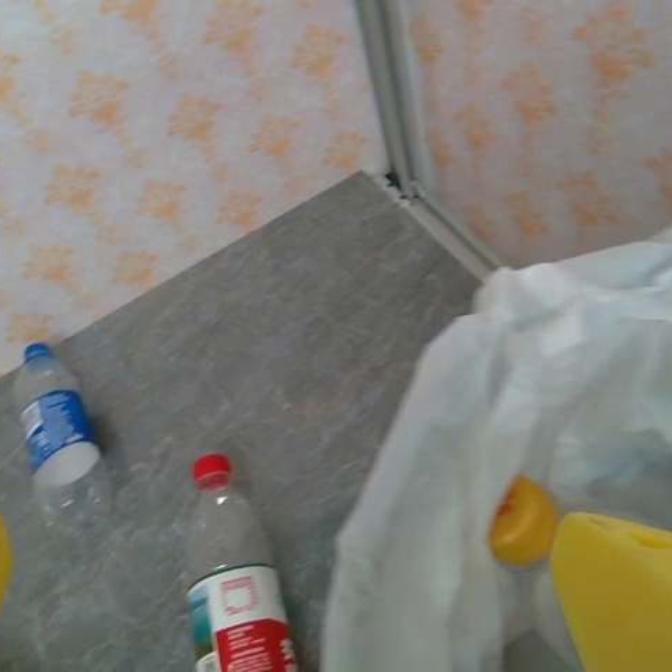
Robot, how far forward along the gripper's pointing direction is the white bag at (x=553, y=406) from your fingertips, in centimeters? 6.1 cm
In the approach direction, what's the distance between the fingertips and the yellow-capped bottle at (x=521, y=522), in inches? 2.5 in
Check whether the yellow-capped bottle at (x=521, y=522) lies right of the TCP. yes
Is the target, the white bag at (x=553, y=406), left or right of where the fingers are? right
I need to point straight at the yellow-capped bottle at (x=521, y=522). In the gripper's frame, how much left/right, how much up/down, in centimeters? right: 7.9 cm, down: 6.2 cm
